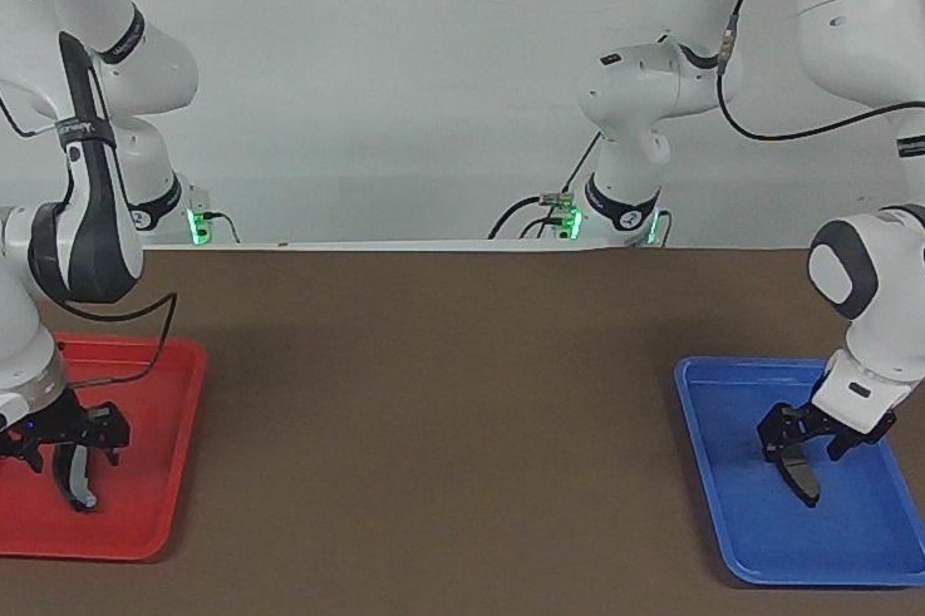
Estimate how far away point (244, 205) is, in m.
1.95
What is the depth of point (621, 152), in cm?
120.9
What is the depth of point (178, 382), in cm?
108.1
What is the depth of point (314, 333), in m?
1.15
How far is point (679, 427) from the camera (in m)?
1.04
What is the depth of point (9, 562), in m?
0.92
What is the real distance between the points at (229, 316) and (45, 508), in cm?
37.9
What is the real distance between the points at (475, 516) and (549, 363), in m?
0.28
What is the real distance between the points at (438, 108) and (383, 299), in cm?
76.7
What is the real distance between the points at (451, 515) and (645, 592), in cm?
24.9
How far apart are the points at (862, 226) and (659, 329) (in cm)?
37.4
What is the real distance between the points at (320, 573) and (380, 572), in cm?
7.2
